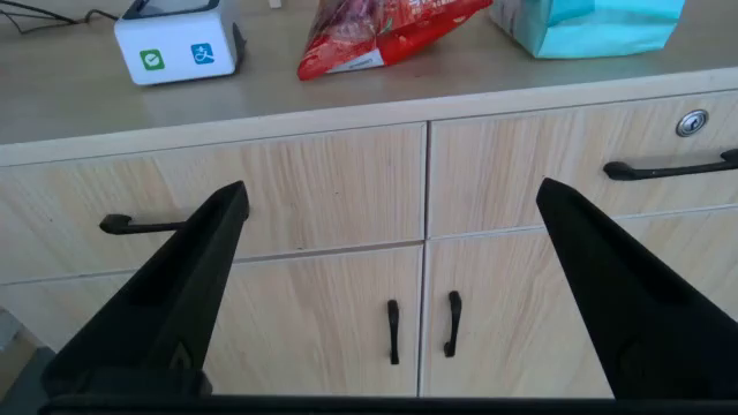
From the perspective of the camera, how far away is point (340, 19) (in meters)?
0.25

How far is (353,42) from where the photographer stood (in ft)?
0.81

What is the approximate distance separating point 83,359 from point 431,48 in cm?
26.8

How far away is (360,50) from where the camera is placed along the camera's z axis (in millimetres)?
251

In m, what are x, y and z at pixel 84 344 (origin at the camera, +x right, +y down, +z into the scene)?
(-0.048, 0.022, 0.064)

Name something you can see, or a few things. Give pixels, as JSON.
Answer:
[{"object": "drawers", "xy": [265, 197]}]

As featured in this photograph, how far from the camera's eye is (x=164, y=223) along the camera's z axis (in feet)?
0.88

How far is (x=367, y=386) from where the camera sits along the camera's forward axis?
0.47 meters

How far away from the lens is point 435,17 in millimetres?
249

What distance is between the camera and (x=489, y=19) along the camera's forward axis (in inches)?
12.48

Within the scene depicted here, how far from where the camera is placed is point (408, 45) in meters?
0.26

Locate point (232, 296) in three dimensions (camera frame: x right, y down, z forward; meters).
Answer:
(-0.118, 0.075, 0.334)
